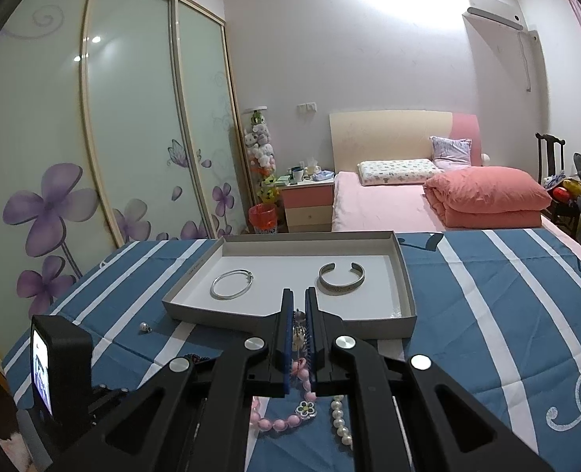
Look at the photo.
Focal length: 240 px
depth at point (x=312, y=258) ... 41 centimetres.
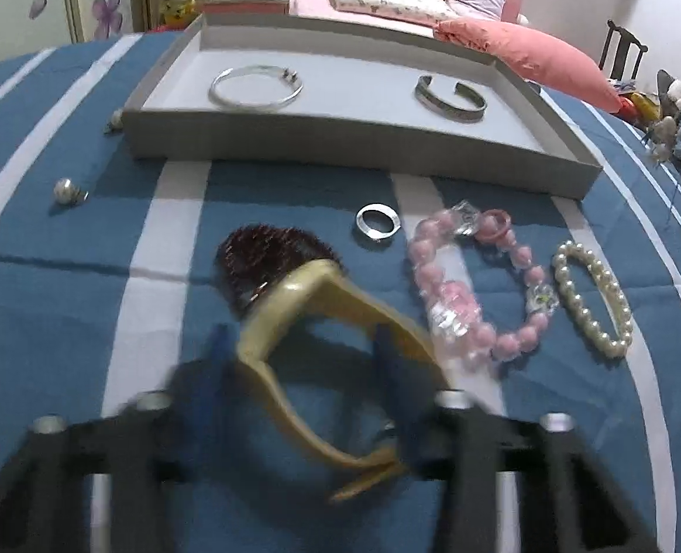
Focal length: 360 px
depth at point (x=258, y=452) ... 11 centimetres.
